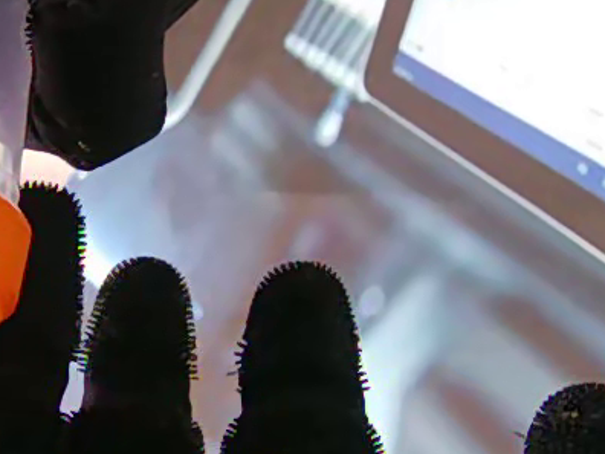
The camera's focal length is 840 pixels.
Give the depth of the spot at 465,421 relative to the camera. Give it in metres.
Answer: About 0.72 metres.
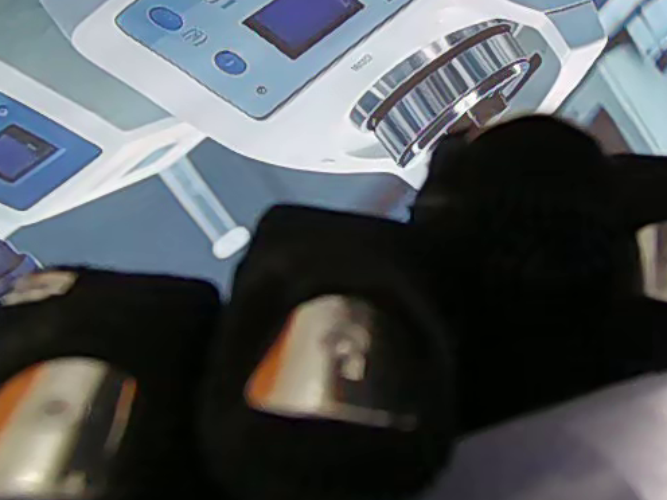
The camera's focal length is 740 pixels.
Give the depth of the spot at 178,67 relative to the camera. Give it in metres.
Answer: About 0.71 metres.
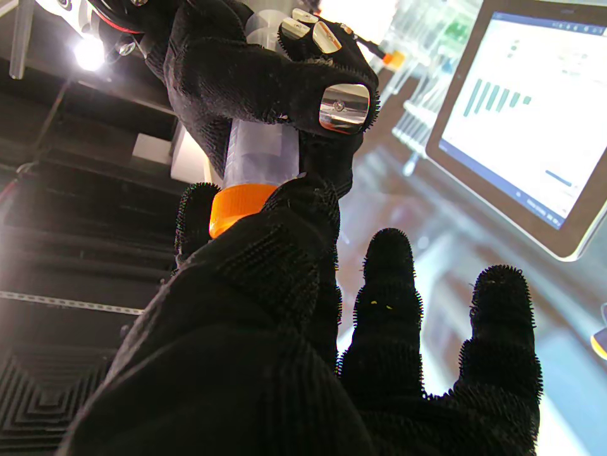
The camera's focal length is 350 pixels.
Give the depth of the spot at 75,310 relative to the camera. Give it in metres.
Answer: About 2.52 metres.
